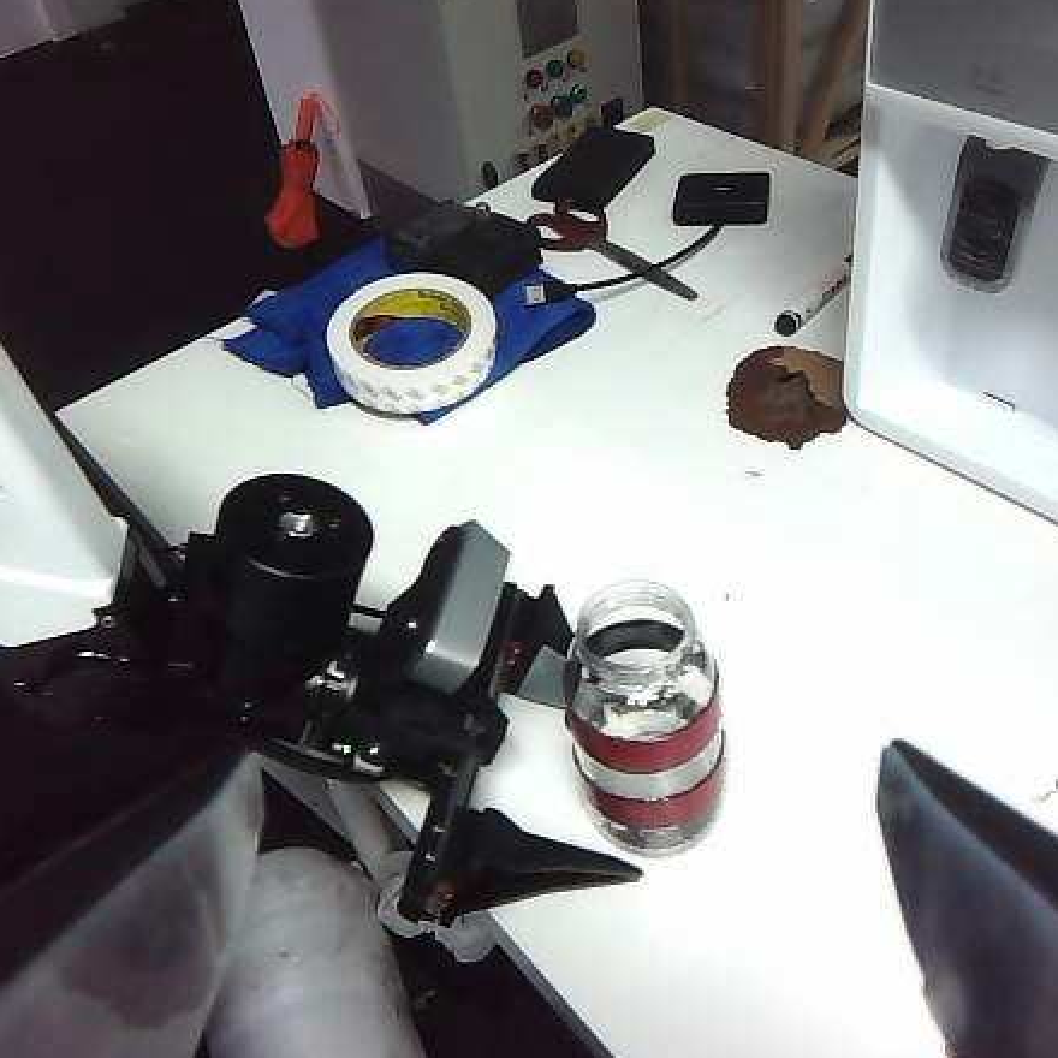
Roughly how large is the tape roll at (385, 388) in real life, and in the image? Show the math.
True span ≈ 11.0 cm
Opposite edges: (328, 342), (494, 342)
Span in the image = 494 - 328 = 166 px
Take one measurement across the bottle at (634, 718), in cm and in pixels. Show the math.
True span ≈ 5.9 cm
Opposite edges: (568, 726), (716, 710)
Span in the image = sqrt((716 - 568)^2 + (726 - 710)^2) = 149 px
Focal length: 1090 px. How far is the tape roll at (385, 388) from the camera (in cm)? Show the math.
Distance from the camera = focal length * true span / span in the image = 1090 * 11.0 / 166 = 72.2 cm
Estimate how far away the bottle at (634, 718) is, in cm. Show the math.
Distance from the camera = focal length * true span / span in the image = 1090 * 5.9 / 149 = 43.2 cm
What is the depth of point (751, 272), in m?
0.816
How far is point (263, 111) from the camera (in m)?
3.026
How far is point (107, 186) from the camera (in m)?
2.857
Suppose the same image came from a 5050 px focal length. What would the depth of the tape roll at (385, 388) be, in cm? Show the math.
Distance from the camera = focal length * true span / span in the image = 5050 * 11.0 / 166 = 334.6 cm
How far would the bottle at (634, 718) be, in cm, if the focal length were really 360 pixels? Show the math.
Distance from the camera = focal length * true span / span in the image = 360 * 5.9 / 149 = 14.3 cm
